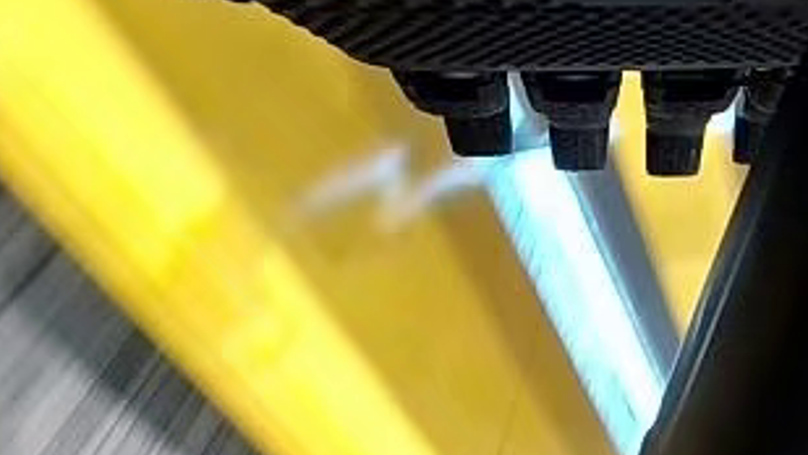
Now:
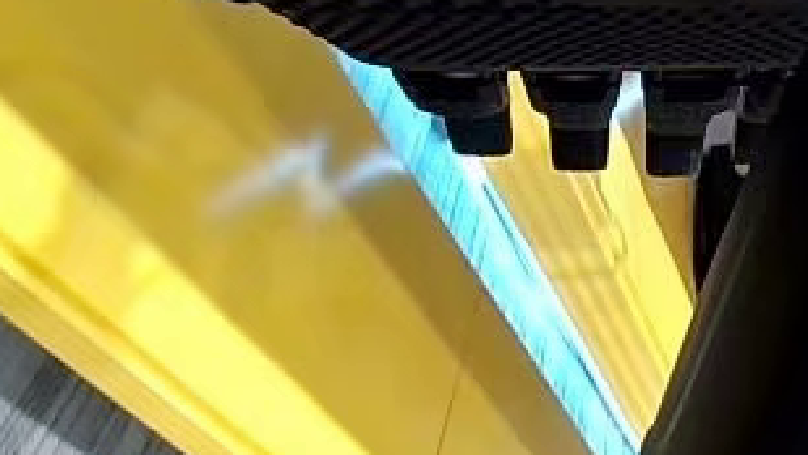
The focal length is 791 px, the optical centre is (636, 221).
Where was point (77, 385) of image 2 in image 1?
[158, 362]
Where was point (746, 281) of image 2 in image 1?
on the gripper
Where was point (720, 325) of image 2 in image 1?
on the gripper
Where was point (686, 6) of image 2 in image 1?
on the gripper
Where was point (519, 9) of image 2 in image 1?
on the gripper
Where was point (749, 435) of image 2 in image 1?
on the gripper
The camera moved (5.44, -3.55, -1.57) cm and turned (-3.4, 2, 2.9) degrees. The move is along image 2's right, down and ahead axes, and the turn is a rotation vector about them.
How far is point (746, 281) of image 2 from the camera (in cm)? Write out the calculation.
In image 1: it moves with the camera, so can't triangulate
Depth ≈ 6.4 cm
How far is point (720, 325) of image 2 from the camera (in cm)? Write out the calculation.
In image 1: it moves with the camera, so can't triangulate
Depth ≈ 6.7 cm
